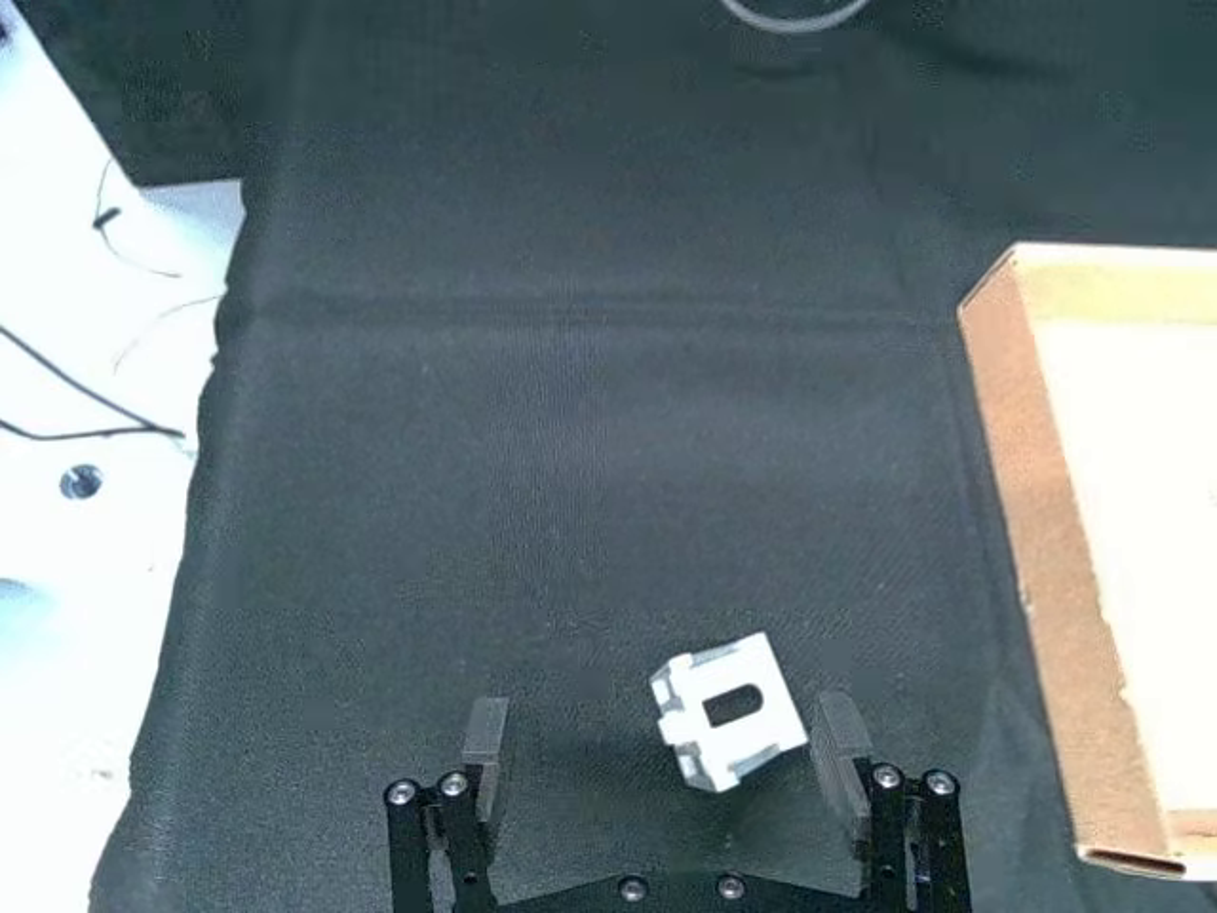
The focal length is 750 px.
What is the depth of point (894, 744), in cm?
23.2
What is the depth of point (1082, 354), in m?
0.293
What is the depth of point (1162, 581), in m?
0.260
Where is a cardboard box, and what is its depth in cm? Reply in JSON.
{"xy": [1092, 341], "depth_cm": 29.6}
